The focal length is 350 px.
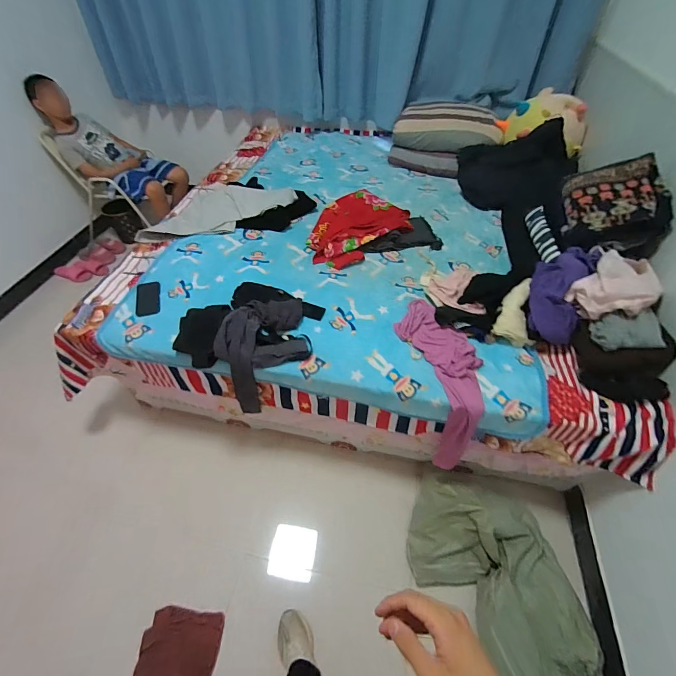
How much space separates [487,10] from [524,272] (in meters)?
1.48

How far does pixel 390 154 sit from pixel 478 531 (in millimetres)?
1898

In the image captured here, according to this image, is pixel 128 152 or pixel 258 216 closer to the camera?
pixel 258 216

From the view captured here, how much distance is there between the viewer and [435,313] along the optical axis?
4.002ft

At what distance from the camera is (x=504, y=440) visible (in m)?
1.13

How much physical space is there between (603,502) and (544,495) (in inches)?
9.22

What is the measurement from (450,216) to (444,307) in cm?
67.8

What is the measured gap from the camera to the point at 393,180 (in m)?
1.88

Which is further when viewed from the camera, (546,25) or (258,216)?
(546,25)

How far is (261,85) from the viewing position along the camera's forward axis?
88.12 inches

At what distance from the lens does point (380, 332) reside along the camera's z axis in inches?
47.48

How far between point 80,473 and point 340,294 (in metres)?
1.64

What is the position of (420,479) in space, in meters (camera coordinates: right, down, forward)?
(0.347, 0.590, 1.482)

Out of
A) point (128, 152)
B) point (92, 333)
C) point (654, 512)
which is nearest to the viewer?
point (654, 512)

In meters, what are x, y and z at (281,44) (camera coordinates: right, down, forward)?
(-0.327, -1.701, 2.057)

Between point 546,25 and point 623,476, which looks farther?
point 546,25

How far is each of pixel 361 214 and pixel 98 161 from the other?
73.74 inches

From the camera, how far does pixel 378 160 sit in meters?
2.06

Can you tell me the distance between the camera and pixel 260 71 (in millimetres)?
2191

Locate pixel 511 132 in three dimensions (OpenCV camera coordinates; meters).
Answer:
(0.866, -1.024, 1.767)

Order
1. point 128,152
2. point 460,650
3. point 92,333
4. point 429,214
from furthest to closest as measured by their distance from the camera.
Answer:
point 128,152, point 429,214, point 92,333, point 460,650

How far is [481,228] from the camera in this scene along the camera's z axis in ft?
5.27

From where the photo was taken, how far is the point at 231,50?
7.066ft
